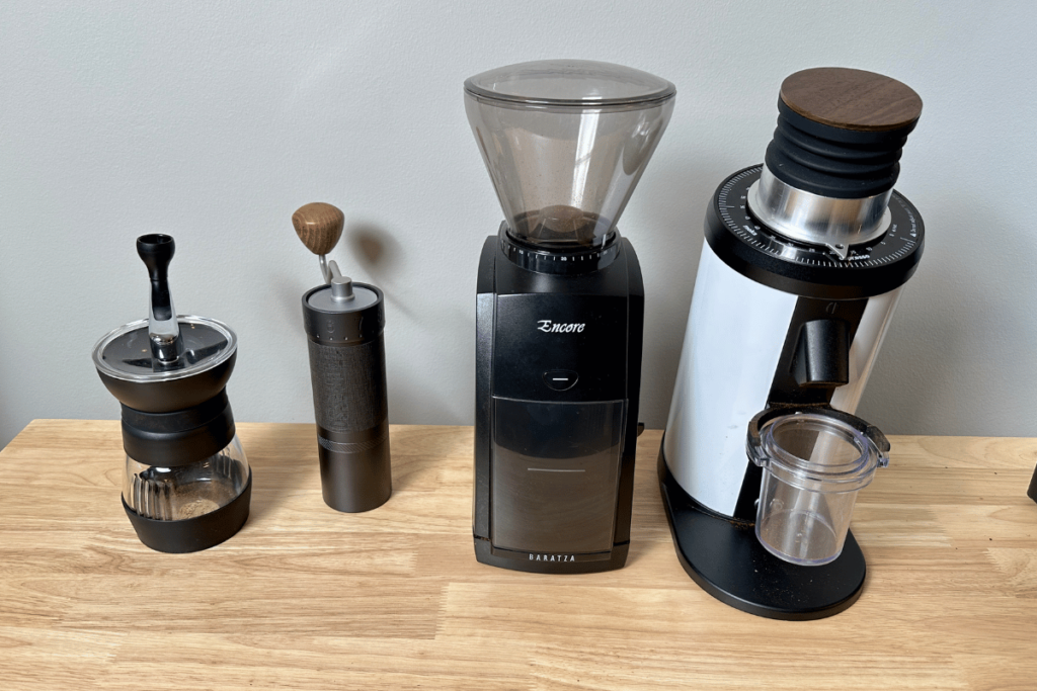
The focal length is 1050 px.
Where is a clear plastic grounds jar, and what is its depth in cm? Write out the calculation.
Location: (810, 480)
Edge pixels: (791, 563), (826, 409)
Size in pixels = √((826 - 791)² + (563 - 409)²) = 158 px
Physical size ≈ 9.6 cm
Distance from the camera = focal length × physical size / size in pixels = 1050 × 9.6 / 158 = 63.8 cm
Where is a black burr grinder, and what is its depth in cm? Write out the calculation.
Location: (177, 419)
Edge pixels: (149, 235), (196, 549)
Size in pixels = √((196 - 149)² + (549 - 235)²) = 317 px
Physical size ≈ 19.9 cm
Distance from the camera = focal length × physical size / size in pixels = 1050 × 19.9 / 317 = 65.9 cm
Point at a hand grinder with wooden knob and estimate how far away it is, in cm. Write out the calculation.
Location: (344, 373)
Edge pixels: (322, 205), (363, 510)
Size in pixels = √((363 - 322)² + (510 - 205)²) = 308 px
Physical size ≈ 20.2 cm
Distance from the camera = focal length × physical size / size in pixels = 1050 × 20.2 / 308 = 68.9 cm
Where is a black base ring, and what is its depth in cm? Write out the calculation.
Location: (192, 526)
Edge pixels: (138, 536), (248, 514)
Size in pixels = √((248 - 138)² + (536 - 514)²) = 112 px
Physical size ≈ 7.3 cm
Distance from the camera = focal length × physical size / size in pixels = 1050 × 7.3 / 112 = 68.4 cm
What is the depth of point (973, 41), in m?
0.717
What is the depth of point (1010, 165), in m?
0.759
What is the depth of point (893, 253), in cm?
60.2
